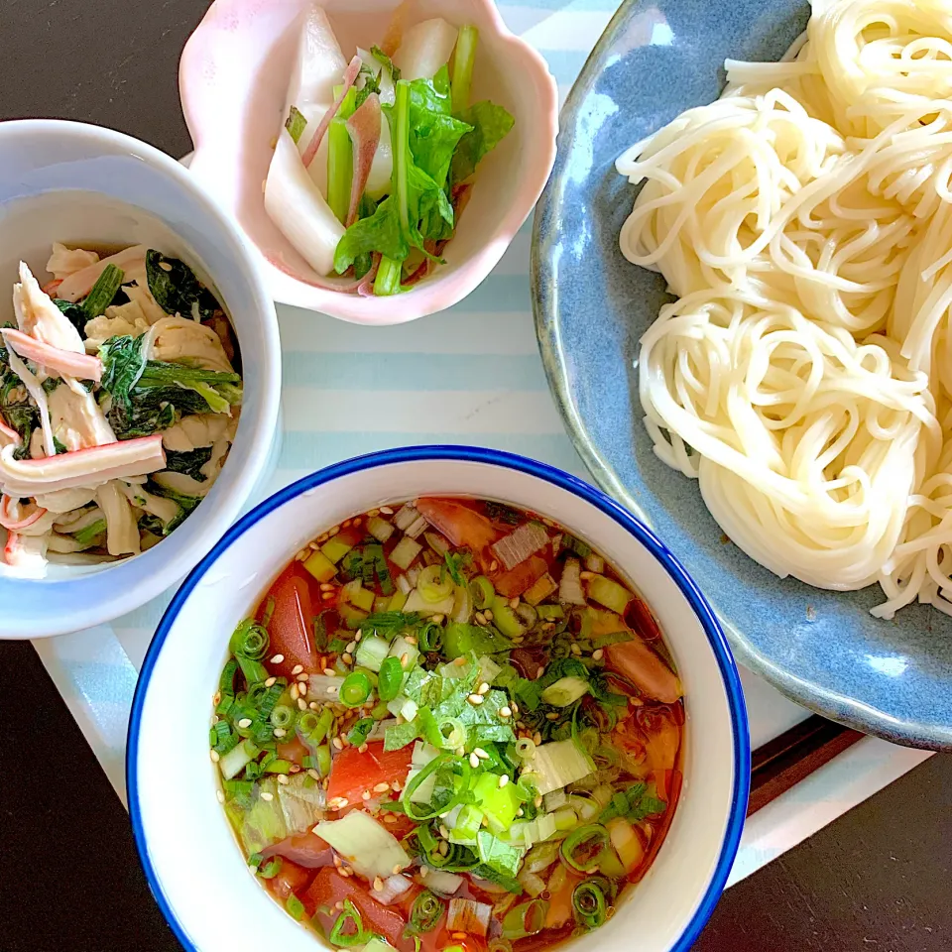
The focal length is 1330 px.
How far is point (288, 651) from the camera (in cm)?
29.3
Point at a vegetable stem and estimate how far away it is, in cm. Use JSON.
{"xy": [339, 168], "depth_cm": 28.6}
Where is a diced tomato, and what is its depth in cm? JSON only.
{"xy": [291, 625], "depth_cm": 29.3}
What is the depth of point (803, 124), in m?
0.300
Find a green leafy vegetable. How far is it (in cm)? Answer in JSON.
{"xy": [159, 389], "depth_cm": 26.8}
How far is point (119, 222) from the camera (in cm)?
27.7
